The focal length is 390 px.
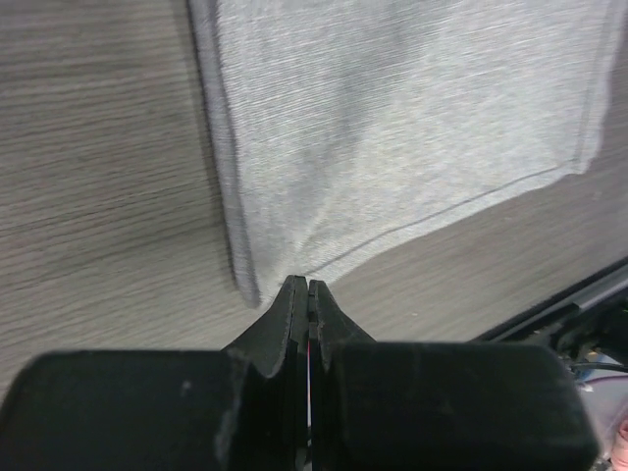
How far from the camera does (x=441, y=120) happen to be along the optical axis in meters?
0.195

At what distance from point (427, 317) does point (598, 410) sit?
54.0 cm

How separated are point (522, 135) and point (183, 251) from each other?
0.207 metres

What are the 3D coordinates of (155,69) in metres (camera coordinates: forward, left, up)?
(0.129, 0.054, 0.057)

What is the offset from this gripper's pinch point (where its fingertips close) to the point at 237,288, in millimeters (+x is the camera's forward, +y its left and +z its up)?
(34, 33, -6)

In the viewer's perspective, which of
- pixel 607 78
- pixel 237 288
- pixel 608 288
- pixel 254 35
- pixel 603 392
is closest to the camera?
pixel 254 35

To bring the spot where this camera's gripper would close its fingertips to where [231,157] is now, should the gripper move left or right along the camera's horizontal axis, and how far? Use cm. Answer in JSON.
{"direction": "left", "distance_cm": 3.0}

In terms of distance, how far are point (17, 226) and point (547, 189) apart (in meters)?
0.307

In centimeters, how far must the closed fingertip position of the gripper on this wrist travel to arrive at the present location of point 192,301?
5.9

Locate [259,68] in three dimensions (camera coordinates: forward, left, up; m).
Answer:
(0.143, 0.021, 0.063)

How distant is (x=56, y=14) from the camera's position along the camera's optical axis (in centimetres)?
11.2

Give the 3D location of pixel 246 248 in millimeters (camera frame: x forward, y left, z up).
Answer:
(175, 31, -5)

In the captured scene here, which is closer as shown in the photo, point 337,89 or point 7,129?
point 7,129

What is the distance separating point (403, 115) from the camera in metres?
0.183

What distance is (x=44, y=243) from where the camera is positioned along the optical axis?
136 millimetres

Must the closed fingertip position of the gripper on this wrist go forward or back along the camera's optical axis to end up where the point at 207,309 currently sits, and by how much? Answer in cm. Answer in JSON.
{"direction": "forward", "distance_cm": 3.1}

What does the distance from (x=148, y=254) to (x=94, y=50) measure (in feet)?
0.245

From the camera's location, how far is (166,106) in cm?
13.6

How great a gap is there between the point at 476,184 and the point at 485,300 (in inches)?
4.43

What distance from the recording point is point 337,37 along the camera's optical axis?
15.2 centimetres

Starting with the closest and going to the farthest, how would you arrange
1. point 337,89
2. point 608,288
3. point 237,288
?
point 337,89, point 237,288, point 608,288

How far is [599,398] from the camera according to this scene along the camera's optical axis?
0.574 meters

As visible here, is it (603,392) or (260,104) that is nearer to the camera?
(260,104)

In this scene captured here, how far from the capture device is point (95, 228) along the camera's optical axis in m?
0.142

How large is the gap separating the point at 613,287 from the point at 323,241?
383 mm

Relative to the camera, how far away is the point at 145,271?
158 mm

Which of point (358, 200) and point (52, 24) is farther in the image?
point (358, 200)
